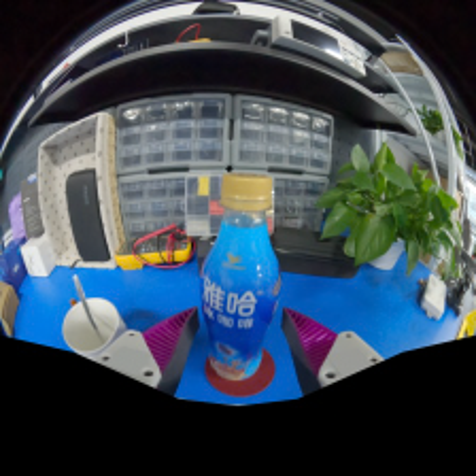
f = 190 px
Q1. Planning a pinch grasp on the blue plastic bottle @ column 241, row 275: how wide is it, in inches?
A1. 2.0 inches

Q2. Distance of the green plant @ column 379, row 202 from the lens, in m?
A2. 0.272 meters

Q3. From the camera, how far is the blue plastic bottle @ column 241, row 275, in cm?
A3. 10.7 centimeters

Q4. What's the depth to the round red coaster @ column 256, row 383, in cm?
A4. 16.9 centimeters

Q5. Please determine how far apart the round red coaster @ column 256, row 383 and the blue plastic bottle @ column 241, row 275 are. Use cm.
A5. 16.6 centimeters

